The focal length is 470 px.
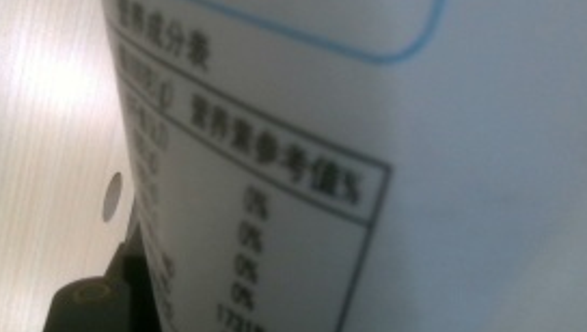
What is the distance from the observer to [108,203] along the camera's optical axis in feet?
1.416

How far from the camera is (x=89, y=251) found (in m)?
0.402

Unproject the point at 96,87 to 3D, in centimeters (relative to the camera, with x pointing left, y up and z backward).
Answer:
(14.5, 5.8, -33.0)

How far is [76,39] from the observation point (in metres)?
0.279

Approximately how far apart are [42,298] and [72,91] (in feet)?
0.491

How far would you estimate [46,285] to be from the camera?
0.315 m

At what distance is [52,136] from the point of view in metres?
0.273

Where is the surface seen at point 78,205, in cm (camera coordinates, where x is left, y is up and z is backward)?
(16.8, -3.1, -34.8)

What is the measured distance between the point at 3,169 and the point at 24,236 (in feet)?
0.194

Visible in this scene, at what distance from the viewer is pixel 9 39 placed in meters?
0.204

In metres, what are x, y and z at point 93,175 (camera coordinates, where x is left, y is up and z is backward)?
(0.164, -0.008, -0.367)

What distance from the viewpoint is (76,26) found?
27.3cm

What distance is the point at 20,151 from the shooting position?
23.7cm

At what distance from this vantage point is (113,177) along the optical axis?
42.4 centimetres
